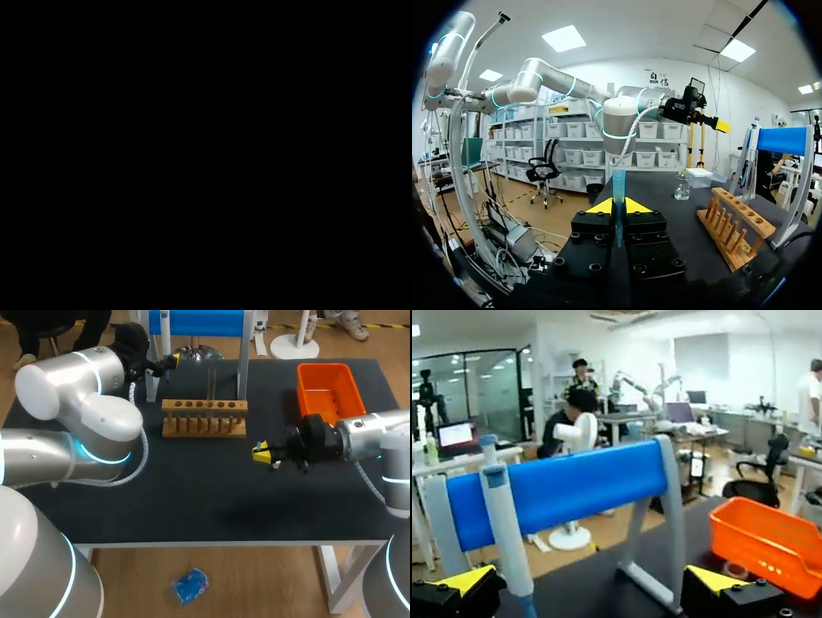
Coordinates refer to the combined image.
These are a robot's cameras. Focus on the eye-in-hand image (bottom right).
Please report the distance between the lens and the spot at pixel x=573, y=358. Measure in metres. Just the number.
4.56
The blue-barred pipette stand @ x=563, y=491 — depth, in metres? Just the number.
0.26
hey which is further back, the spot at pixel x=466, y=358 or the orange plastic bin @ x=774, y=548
spot at pixel x=466, y=358
